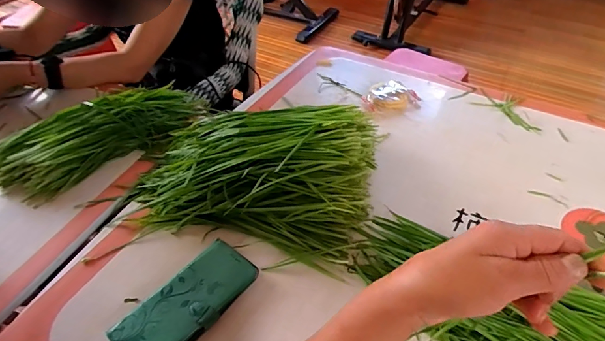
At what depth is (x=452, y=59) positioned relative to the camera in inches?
84.78

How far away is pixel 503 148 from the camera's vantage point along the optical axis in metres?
0.654

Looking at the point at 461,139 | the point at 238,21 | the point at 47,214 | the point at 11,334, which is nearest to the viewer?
the point at 11,334

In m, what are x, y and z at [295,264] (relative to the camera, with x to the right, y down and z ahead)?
(-0.008, 0.118, 0.500)

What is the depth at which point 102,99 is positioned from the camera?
68.0cm

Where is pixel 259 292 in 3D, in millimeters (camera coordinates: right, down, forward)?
(-53, 149, 486)

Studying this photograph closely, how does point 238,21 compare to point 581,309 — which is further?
point 238,21

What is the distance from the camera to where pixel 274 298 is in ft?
1.590

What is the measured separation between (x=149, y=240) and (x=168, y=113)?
10.61 inches

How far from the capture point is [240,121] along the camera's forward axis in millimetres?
588

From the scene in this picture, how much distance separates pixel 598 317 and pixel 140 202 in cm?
57.9

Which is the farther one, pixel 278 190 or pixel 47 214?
pixel 47 214

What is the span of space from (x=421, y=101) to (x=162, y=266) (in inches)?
21.06

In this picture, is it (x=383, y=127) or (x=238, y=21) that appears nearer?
(x=383, y=127)

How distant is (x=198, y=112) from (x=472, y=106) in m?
0.523

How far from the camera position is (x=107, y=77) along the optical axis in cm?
82.8

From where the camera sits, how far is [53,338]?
17.31 inches

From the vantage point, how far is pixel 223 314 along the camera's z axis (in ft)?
1.539

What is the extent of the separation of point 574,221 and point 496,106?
0.277m

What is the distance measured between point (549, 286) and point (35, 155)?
25.67 inches

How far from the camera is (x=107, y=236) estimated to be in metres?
0.540

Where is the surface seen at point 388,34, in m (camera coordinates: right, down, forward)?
(0.495, -0.774, 2.256)

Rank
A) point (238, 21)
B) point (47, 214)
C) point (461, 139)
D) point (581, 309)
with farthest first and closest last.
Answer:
point (238, 21), point (461, 139), point (47, 214), point (581, 309)
